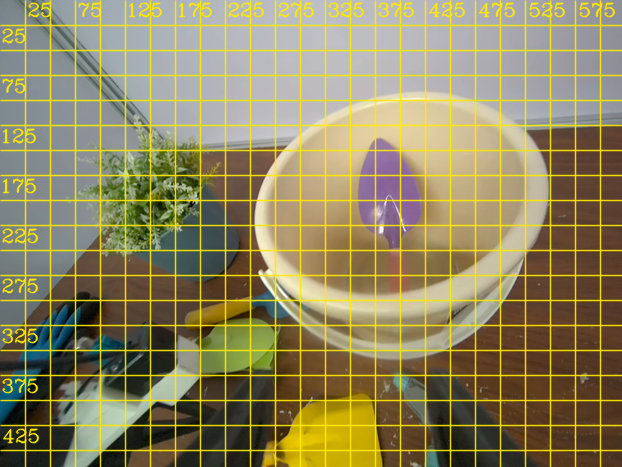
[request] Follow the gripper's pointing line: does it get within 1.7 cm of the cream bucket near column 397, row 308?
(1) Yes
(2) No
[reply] (2)
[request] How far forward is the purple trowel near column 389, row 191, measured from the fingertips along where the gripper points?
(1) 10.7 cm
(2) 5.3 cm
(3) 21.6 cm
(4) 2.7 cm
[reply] (3)
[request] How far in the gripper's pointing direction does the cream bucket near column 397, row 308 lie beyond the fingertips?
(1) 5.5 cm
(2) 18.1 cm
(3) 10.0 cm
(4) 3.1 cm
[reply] (1)
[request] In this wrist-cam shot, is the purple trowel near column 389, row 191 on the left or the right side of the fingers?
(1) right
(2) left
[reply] (1)
